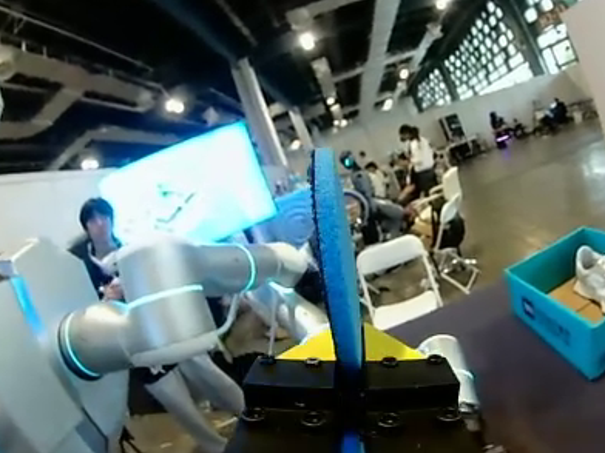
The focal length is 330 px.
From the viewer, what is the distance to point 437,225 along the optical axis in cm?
245.4

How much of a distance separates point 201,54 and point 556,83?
740.5 centimetres

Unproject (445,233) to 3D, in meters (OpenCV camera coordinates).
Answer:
(1.126, 0.065, 2.406)

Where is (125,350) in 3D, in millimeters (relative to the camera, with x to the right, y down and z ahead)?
(-265, 182, 403)

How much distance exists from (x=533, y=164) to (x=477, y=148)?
185.6 centimetres

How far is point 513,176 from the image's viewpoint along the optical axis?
15.434 ft

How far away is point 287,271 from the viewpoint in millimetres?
752

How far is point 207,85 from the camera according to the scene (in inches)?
237.27

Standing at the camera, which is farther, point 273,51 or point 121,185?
point 273,51

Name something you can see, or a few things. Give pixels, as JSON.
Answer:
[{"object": "insole", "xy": [335, 275]}]

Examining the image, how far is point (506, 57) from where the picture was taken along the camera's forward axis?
555.1 centimetres

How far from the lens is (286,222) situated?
3.35 metres

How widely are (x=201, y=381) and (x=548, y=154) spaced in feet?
20.95

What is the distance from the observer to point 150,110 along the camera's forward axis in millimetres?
5608

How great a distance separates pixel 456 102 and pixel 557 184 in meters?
3.82

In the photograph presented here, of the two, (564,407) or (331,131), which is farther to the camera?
(331,131)

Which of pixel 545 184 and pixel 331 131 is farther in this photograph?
pixel 331 131

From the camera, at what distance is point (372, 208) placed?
3531 millimetres
